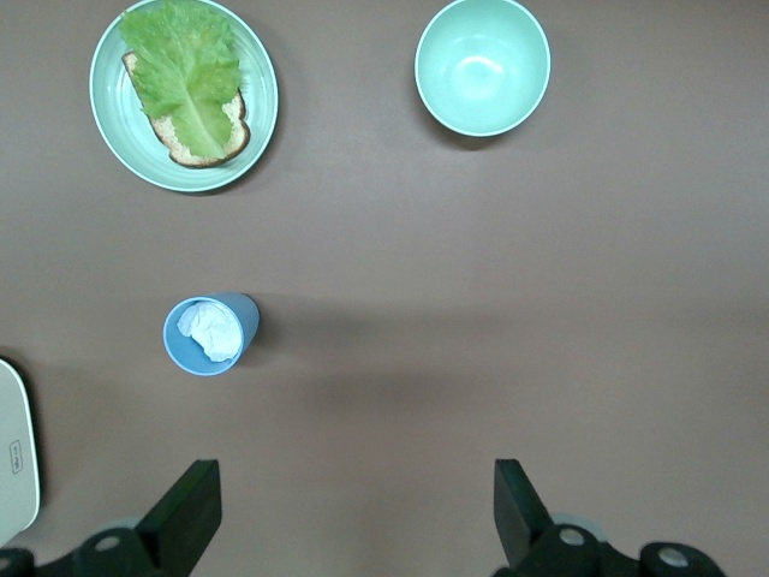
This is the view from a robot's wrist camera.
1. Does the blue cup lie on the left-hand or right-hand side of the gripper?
left
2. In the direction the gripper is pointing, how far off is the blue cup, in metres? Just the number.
0.314
